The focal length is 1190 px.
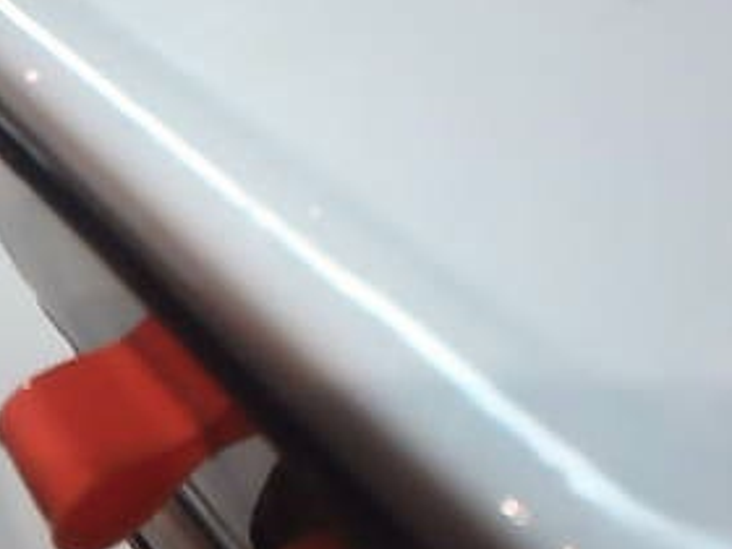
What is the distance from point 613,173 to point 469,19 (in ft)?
0.074

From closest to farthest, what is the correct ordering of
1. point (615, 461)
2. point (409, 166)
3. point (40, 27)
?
1. point (615, 461)
2. point (409, 166)
3. point (40, 27)

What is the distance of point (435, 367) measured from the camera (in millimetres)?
74

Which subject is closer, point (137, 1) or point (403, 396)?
point (403, 396)

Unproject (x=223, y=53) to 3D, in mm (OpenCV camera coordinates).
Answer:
(-12, -19, 101)

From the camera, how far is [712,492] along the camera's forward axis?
0.065 metres

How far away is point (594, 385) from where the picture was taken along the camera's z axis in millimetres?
71

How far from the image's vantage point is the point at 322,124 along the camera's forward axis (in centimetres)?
9.3

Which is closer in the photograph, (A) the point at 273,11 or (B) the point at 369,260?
(B) the point at 369,260

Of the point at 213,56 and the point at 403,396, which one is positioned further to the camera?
the point at 213,56

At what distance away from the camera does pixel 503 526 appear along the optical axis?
0.068 metres

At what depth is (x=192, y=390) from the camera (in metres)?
0.105

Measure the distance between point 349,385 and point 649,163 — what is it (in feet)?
0.087

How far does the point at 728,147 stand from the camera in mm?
84

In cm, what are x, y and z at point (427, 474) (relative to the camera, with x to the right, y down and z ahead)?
(0.3, 1.2, 7.2)

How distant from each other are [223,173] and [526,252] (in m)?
0.024

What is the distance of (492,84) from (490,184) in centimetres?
1.1

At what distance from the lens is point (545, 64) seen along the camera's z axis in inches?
3.70

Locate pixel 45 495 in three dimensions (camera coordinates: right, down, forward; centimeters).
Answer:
(-2.9, 2.0, 10.6)

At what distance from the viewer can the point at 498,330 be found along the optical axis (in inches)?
2.96

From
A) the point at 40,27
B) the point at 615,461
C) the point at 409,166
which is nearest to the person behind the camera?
the point at 615,461
